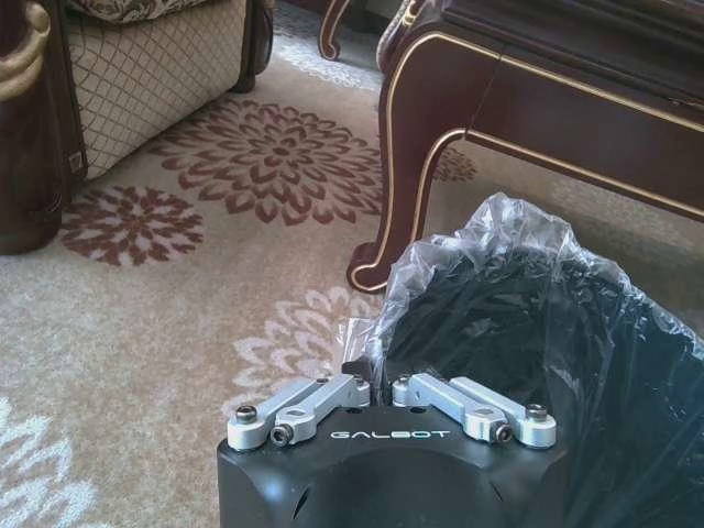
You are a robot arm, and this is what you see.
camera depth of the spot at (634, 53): 0.460 m.
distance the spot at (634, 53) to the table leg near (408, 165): 0.276 m.
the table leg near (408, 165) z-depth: 0.592 m.
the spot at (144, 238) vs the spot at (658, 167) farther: The spot at (144, 238).
